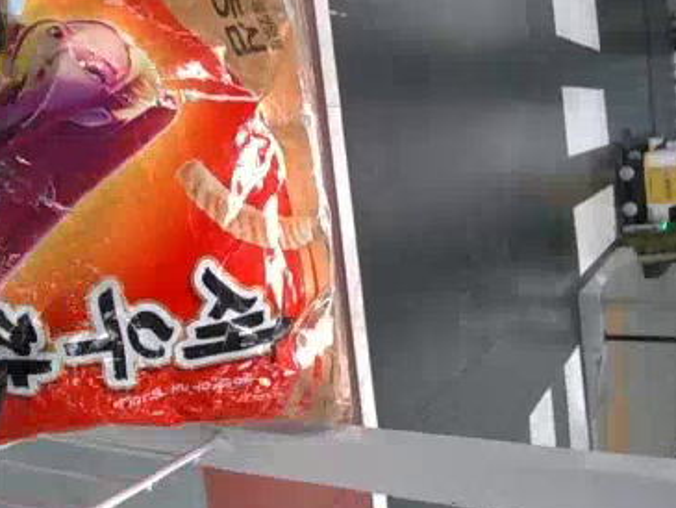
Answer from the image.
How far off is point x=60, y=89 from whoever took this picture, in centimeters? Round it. 17
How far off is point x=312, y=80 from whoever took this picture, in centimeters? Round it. 23
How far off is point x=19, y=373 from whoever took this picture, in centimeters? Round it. 18
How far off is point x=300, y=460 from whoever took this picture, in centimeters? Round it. 25
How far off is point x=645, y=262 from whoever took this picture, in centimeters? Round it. 711
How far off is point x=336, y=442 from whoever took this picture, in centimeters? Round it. 24
